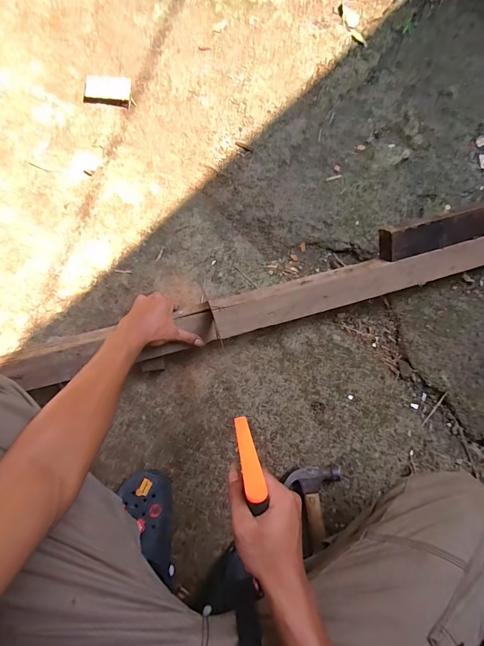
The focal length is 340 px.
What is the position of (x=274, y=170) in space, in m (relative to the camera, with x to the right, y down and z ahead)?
(0.073, -0.349, 0.782)

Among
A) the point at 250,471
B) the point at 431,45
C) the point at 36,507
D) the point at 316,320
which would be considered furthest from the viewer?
the point at 431,45

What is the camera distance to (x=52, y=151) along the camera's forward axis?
769mm

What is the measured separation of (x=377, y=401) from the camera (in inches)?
27.54

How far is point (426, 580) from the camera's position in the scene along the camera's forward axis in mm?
393

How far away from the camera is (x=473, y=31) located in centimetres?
88.4

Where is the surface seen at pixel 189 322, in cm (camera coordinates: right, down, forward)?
(-9.1, 0.0, 59.3)

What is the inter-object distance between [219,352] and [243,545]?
389mm

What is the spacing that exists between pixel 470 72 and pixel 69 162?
100.0cm

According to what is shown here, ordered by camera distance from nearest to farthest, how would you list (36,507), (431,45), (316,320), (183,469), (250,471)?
(36,507) → (250,471) → (183,469) → (316,320) → (431,45)

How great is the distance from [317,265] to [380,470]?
0.44 m

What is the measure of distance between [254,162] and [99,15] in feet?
1.85

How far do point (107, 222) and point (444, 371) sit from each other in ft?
2.59

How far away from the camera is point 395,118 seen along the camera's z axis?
82.0 cm

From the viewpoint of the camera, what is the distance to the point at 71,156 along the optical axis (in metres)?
0.77

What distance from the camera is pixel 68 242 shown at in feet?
2.39

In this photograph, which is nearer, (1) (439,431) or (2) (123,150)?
(1) (439,431)

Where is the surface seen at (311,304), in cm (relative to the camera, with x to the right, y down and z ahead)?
(13.1, -3.6, 64.9)

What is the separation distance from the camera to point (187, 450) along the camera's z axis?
2.177 ft

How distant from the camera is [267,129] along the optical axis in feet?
2.65

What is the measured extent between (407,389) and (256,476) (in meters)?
0.49

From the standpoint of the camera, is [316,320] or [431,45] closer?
[316,320]

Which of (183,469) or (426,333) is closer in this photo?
(183,469)
